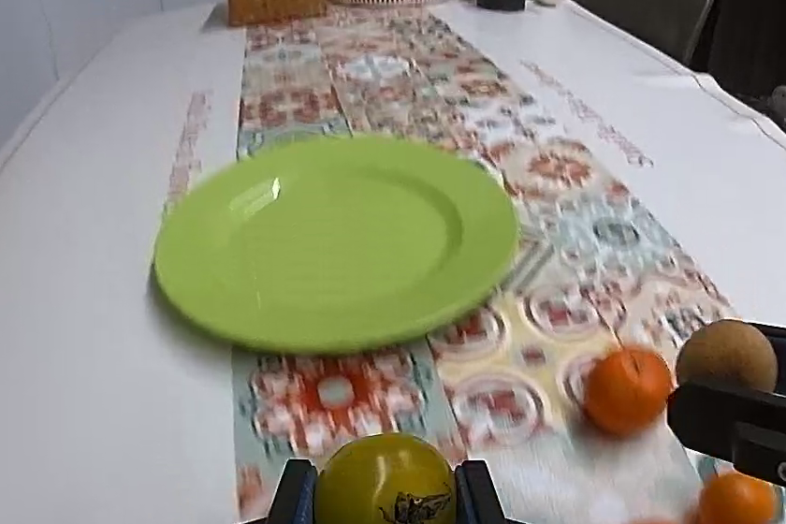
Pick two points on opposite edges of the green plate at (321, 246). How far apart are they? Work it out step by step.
Actual span ≈ 21.1 cm
Edges: (156, 244), (516, 244)
Span in pixels = 516 − 156 = 360 px
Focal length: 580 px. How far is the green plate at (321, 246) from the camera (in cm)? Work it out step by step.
Depth = focal length × actual span ÷ span in pixels = 580 × 21.1 ÷ 360 = 34.0 cm
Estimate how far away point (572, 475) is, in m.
0.230
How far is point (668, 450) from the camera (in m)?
0.236
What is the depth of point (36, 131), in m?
0.554
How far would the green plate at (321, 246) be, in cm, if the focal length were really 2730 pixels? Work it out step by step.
Depth = focal length × actual span ÷ span in pixels = 2730 × 21.1 ÷ 360 = 160.0 cm
